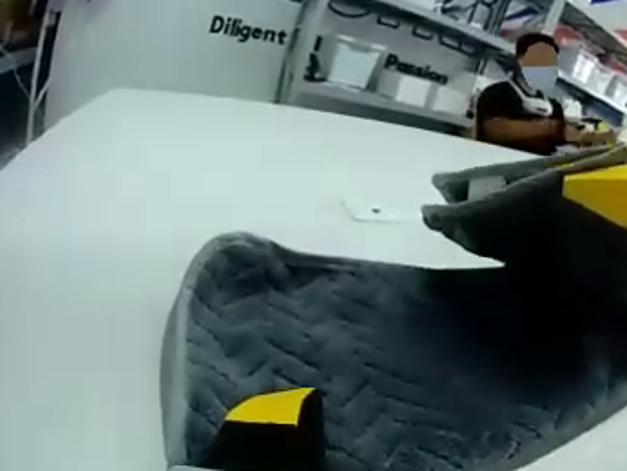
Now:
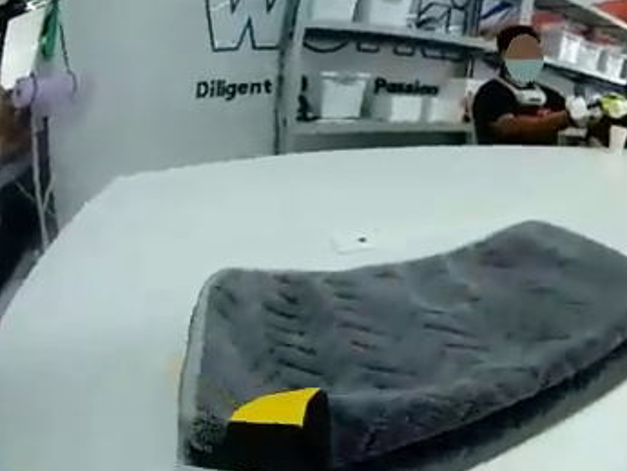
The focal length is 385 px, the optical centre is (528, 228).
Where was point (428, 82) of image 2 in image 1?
[438, 70]
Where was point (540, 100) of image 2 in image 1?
[546, 111]
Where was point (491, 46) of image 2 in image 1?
[510, 48]
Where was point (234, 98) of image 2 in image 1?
[246, 41]
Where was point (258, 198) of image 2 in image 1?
[261, 144]
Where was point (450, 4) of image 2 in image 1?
out of view
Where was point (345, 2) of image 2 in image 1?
out of view
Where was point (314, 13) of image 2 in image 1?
out of view
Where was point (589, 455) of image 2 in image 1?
out of view
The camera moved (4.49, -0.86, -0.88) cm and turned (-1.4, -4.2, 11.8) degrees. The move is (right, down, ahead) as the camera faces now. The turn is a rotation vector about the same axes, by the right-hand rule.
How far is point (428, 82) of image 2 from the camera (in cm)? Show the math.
Match in image 1: (438, 70)
Lens distortion: too large to triangulate
Depth ≈ 275.2 cm
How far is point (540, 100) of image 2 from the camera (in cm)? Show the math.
Match in image 1: (546, 111)
Lens distortion: small
Corrected for the turn = (546, 111) rotated by (1.4, 4.2, -11.8) degrees = (549, 96)
Parallax in x = 549 - 540 = 9 px, too small to triangulate
Depth ≈ 179.8 cm
